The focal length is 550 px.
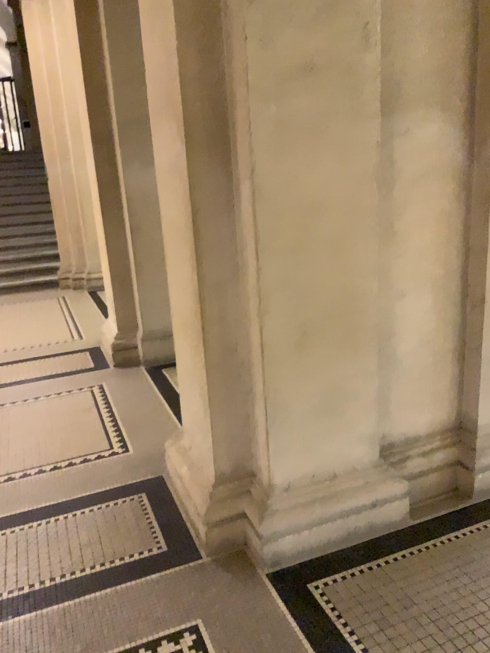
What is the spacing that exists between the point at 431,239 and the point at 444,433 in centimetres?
95

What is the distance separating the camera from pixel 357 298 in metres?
2.18

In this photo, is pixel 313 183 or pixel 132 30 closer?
pixel 313 183

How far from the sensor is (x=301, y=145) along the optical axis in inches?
76.6

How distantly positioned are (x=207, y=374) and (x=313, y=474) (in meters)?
0.62

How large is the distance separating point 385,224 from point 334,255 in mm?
274

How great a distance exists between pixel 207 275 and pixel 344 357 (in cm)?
65

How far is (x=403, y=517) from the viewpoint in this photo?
244 centimetres

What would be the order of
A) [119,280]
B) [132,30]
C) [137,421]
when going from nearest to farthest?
[137,421]
[132,30]
[119,280]

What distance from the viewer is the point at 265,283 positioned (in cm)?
205

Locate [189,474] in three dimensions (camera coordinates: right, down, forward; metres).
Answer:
(-0.26, 0.74, 2.63)

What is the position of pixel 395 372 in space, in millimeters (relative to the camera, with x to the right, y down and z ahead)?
(680, 238, 2455)

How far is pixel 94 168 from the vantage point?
4.46m

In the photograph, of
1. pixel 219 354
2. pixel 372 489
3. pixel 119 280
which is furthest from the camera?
pixel 119 280

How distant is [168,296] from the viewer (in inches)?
95.9

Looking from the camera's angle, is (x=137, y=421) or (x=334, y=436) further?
(x=137, y=421)

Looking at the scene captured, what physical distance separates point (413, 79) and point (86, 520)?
2388mm

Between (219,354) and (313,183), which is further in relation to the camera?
(219,354)

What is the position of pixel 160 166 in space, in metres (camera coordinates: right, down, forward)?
(-0.33, -0.60, 2.14)

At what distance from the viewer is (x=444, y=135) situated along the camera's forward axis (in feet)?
7.44

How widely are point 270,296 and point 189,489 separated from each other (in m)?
1.09

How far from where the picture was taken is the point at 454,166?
232 cm

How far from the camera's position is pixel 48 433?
137 inches
